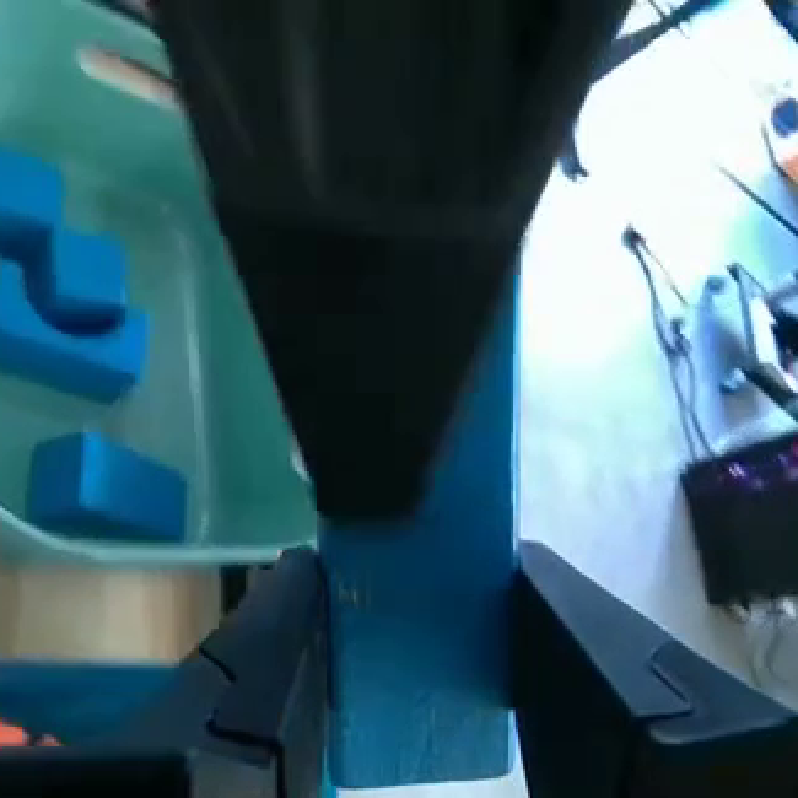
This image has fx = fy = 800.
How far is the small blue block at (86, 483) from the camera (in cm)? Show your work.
Physical span: about 5.9 cm
Edge pixels: (31, 478), (185, 492)
Span in the image = sqrt((185 - 31)^2 + (492 - 478)^2) = 155 px
Distance from the camera = focal length * physical span / span in the image = 800 * 5.9 / 155 = 30.5 cm
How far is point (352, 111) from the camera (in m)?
0.061
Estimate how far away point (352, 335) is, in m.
0.070
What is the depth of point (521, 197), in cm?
6.5
